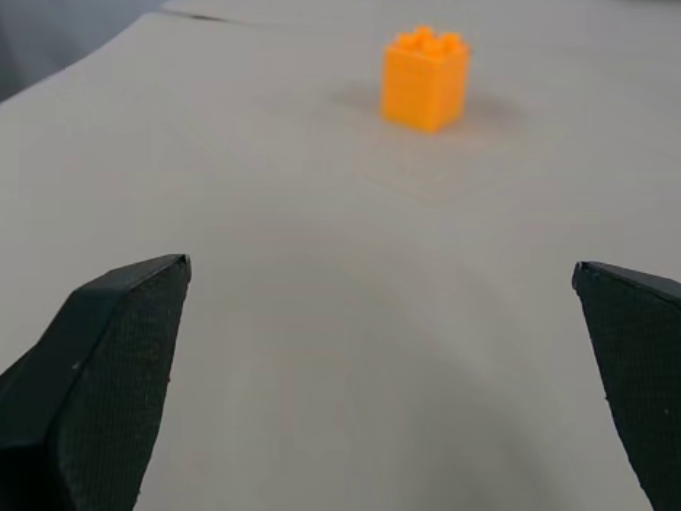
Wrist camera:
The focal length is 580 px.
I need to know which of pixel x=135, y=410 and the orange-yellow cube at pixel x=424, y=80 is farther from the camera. The orange-yellow cube at pixel x=424, y=80
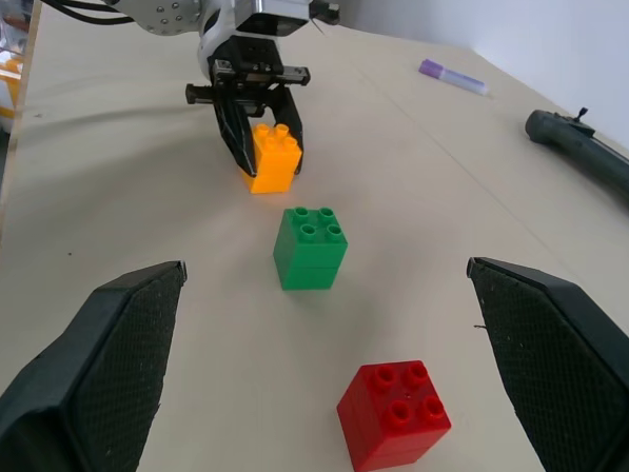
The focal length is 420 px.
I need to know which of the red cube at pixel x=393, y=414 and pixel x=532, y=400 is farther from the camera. The red cube at pixel x=393, y=414
